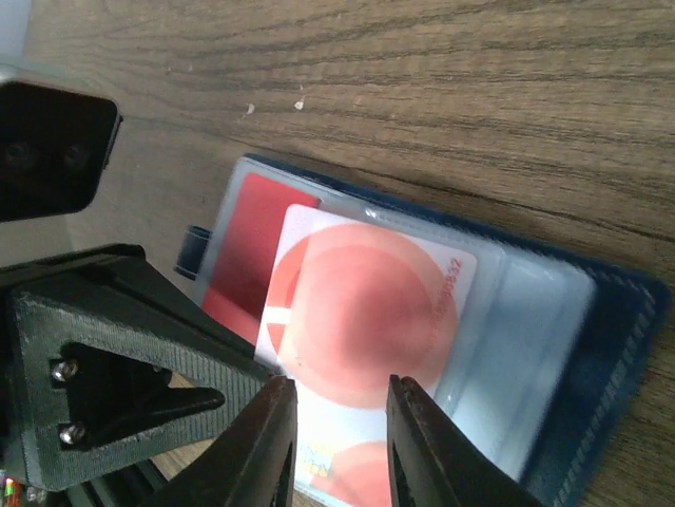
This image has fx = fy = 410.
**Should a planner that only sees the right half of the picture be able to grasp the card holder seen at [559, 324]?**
yes

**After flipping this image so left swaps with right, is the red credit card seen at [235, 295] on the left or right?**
right

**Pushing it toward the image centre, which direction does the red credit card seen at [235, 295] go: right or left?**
right

